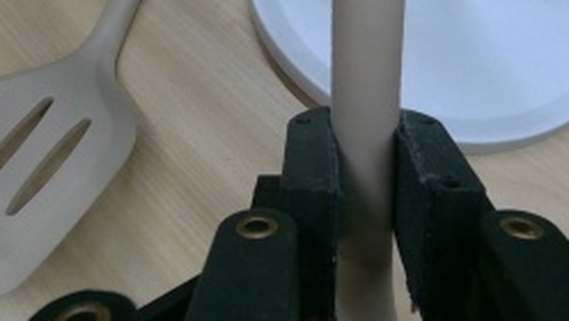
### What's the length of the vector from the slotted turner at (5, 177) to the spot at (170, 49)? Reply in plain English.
As the crow flies, the slotted turner at (5, 177) to the spot at (170, 49) is 3.7 inches.

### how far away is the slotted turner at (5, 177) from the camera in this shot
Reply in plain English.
Looking through the camera, the slotted turner at (5, 177) is about 7.1 inches away.

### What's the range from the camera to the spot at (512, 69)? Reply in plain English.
The depth at the spot at (512, 69) is 9.1 inches.

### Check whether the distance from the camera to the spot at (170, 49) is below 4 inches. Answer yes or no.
No.

